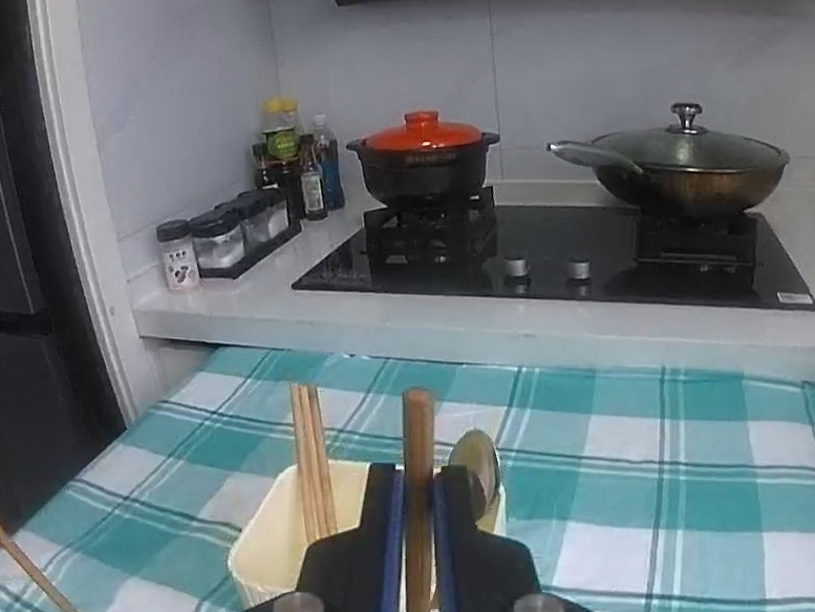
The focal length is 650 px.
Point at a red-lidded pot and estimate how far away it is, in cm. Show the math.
Pixel: (427, 160)
Endpoints: (362, 168), (489, 146)
Apparent size = sqrt((489 - 362)**2 + (168 - 146)**2) = 129 px
Actual size ~ 20.6 cm
Distance = focal length * actual size / apparent size = 650 * 20.6 / 129 = 103.8 cm
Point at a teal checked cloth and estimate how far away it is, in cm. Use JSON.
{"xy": [695, 505], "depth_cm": 53.0}
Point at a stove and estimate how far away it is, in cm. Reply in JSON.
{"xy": [474, 245], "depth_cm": 102.1}
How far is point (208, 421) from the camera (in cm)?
74.5
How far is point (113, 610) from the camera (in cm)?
47.1
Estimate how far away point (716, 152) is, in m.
0.81
